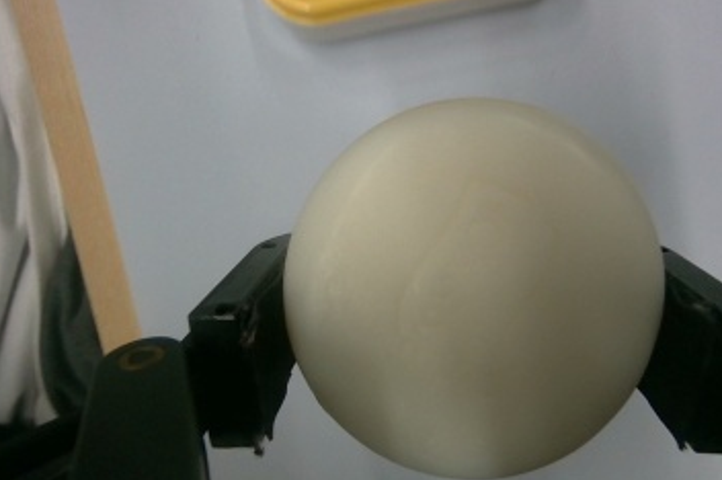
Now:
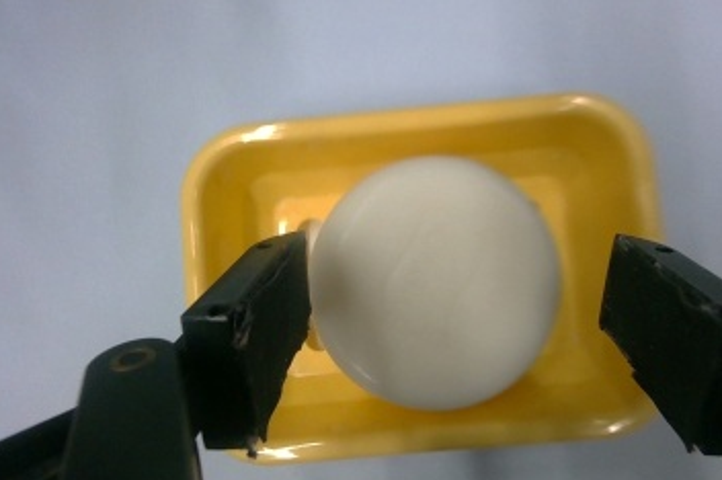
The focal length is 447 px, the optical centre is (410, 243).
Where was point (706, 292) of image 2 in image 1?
on the gripper
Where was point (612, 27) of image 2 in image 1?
out of view
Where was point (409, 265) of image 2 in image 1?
moved
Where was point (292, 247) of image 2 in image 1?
on the gripper
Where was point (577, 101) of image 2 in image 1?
out of view
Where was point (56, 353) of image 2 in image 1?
[130, 25]
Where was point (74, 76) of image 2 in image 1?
out of view
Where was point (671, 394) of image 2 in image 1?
on the gripper
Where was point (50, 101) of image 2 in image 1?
out of view
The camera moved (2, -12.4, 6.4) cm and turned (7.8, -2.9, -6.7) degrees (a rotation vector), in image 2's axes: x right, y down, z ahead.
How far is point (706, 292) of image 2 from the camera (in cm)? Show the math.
In image 1: it moves with the camera, so can't triangulate
Depth by eye ~ 7.1 cm
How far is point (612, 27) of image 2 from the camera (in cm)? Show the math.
In image 1: out of view, so can't triangulate
Depth by eye ~ 15.9 cm
